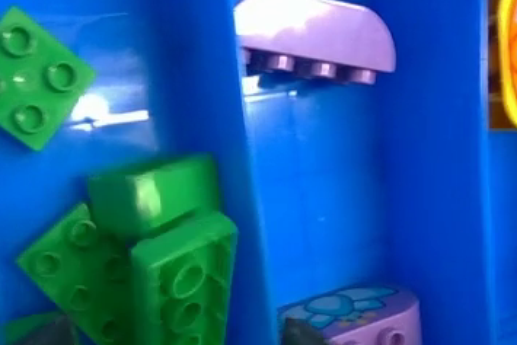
- In the camera's view, shifting the gripper which way, right or left, would narrow the sideways gap to the green lego at pixel column 25, row 80?
- left
- Moving a pointer leftward across the image, is the purple lego at pixel column 309, row 37 reached after the green lego at pixel column 25, row 80?
- no
